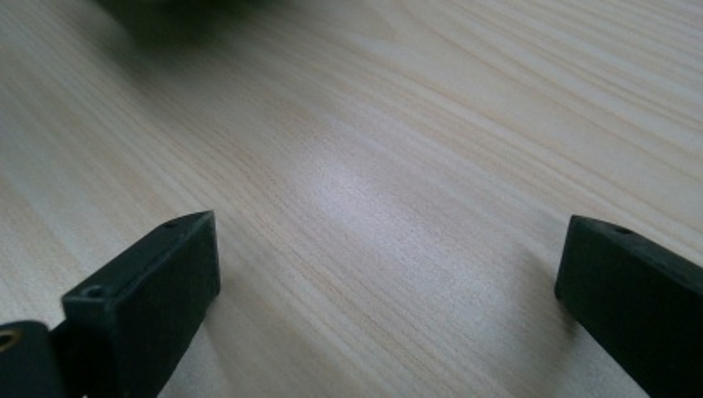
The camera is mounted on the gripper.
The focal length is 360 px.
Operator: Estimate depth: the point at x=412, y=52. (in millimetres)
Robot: 141 mm
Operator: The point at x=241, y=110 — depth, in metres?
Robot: 0.127 m
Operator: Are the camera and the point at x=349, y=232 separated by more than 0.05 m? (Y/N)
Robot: Y
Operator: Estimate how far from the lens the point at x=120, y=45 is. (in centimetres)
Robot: 14.3 cm
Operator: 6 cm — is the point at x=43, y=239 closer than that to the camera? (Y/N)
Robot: N
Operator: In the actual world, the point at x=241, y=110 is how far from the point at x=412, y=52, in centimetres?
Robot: 6.9 cm
